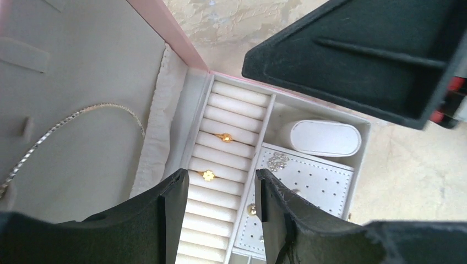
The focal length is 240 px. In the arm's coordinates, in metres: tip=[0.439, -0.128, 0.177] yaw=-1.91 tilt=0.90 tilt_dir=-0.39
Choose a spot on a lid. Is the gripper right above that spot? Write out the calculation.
Lid: pixel (368, 55)
Going straight down, the gripper lands at: (222, 165)
Gap right in the picture: about 0.059 m
Gap up in the picture: about 0.055 m
Picture right, in the arm's axes = (cos(yaw), sin(yaw)) = (cos(-1.91), sin(-1.91)) = (-0.333, -0.943)
Picture up, in the arm's axes = (-sin(yaw), cos(yaw)) = (0.943, -0.333)
Move = gap right * picture right + gap up * picture up = 0.059 * (-0.333, -0.943) + 0.055 * (0.943, -0.333) = (0.032, -0.074) m
Target = tip + move = (0.439, -0.128) + (0.032, -0.074) = (0.471, -0.202) m
Length of the move = sqrt(0.032^2 + (-0.074)^2) = 0.081 m
Lined up (within 0.02 m)? 0.081 >= 0.02, so no
